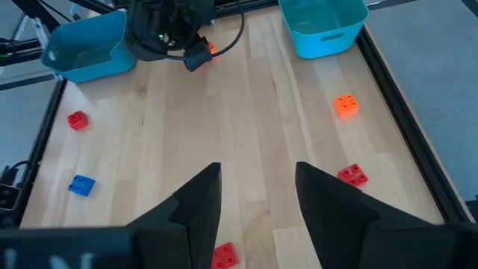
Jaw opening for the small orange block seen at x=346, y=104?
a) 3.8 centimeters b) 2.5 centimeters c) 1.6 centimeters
a
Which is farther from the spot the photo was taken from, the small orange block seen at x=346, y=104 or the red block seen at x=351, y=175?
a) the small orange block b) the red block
a
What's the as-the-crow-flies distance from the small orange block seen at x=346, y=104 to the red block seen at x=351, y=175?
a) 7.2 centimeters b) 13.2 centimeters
b
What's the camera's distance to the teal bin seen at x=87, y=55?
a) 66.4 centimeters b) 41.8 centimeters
a
